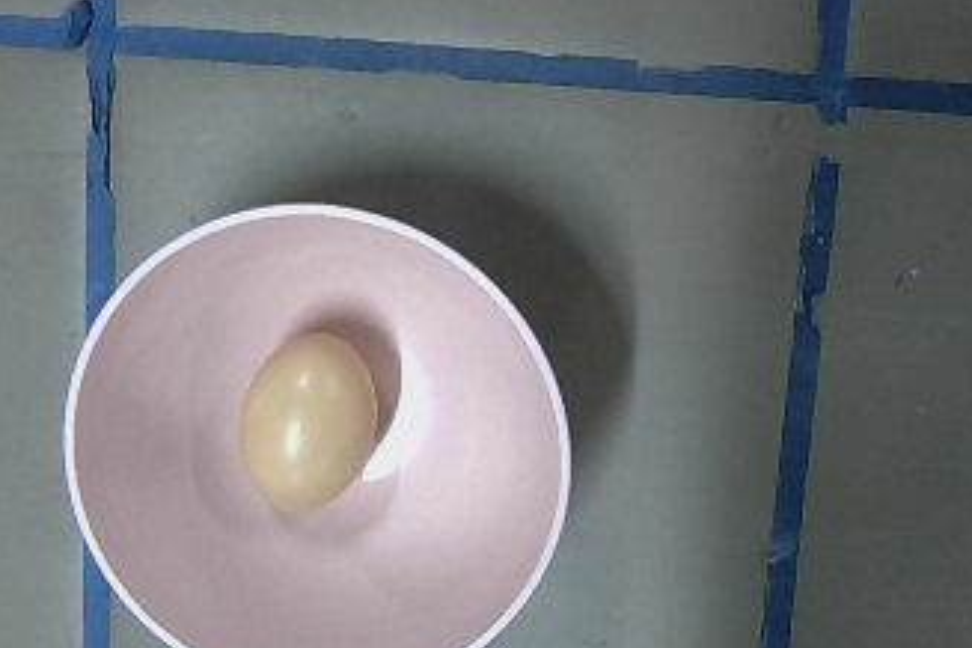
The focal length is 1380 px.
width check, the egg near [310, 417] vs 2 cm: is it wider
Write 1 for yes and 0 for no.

1

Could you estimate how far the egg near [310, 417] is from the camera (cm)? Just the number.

43.1

